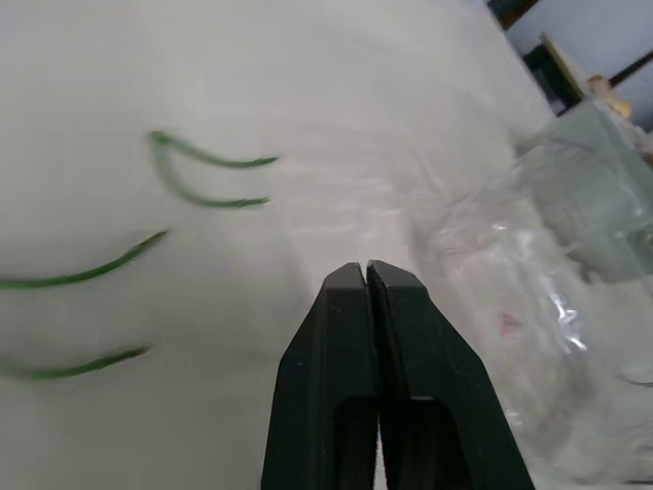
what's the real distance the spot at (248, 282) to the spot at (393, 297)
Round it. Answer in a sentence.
The distance is about 3 in.
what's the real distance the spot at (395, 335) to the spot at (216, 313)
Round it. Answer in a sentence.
The distance is about 3 in.
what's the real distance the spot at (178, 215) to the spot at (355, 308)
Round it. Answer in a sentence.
The distance is about 3 in.
